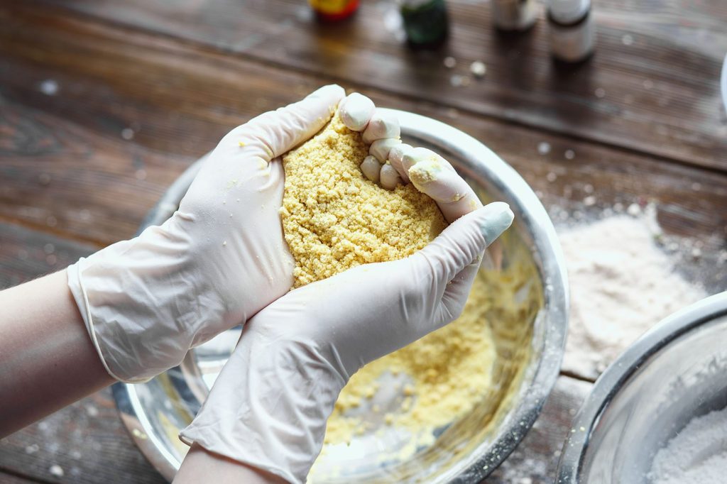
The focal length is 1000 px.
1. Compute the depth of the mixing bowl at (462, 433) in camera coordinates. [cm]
64.3
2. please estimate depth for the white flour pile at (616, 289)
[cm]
68.7
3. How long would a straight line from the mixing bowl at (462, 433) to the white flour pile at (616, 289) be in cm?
15.0
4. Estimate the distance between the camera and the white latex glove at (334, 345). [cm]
57.4
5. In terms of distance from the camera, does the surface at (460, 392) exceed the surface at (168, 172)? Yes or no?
no
